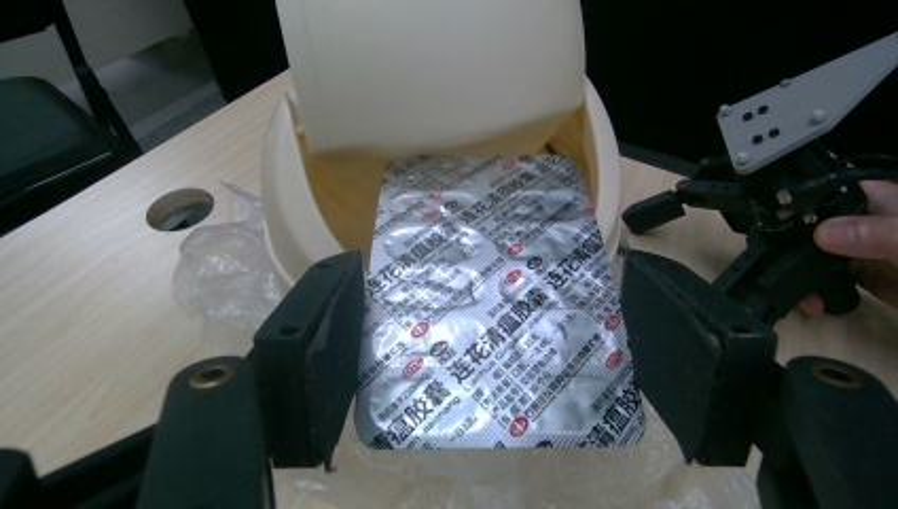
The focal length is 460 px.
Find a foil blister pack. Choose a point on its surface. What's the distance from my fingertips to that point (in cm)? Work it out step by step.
Where the fingertips would meet: pixel (488, 285), depth ≈ 11.4 cm
Foil blister pack: pixel (496, 365), depth ≈ 9.0 cm
Ahead = object depth - fingertip depth = 9.0 - 11.4 = -2.4 cm
Right of the fingertips ≈ 0.0 cm
Down from the fingertips ≈ 1.4 cm
Distance = √(ahead² + right² + down²) = √((-2.4)² + 0.0² + 1.4²) = 2.8 cm
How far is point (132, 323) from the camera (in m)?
0.29
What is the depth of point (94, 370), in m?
0.27
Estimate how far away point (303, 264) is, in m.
0.14
